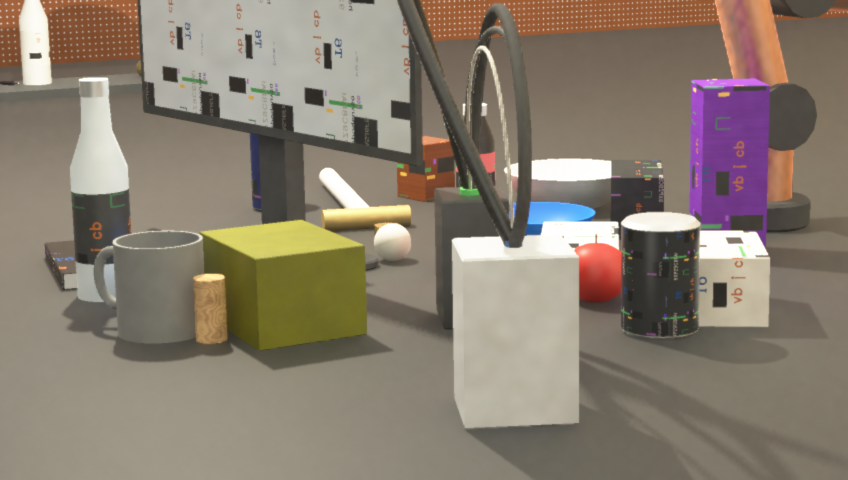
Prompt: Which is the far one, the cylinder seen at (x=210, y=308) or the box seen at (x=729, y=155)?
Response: The box

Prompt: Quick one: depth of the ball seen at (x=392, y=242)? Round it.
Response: ~6 ft

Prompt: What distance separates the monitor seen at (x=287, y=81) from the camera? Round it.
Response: ~6 ft

